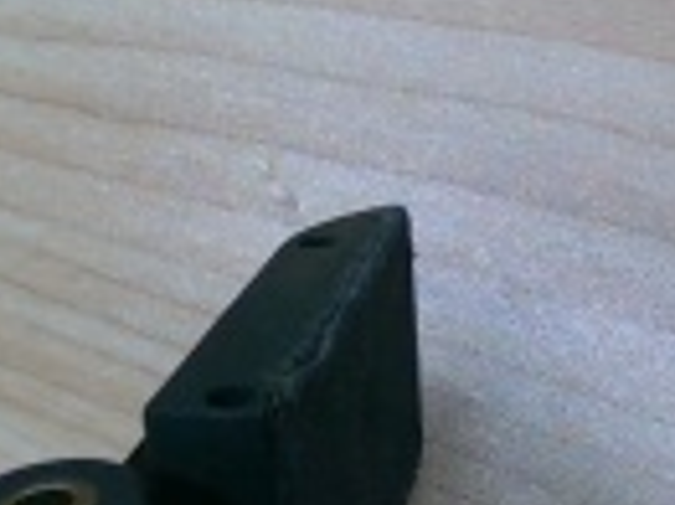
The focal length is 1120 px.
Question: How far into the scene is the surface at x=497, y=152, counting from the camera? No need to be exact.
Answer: 0.12 metres

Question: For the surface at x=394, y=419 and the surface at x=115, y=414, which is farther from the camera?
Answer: The surface at x=115, y=414

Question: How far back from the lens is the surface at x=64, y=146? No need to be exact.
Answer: 0.13 metres

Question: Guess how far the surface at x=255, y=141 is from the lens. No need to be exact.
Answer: 0.13 metres

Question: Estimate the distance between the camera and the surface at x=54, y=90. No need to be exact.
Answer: 0.14 metres

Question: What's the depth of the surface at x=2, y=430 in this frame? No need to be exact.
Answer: 0.12 metres

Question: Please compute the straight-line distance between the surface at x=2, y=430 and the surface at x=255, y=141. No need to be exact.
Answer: 0.04 metres

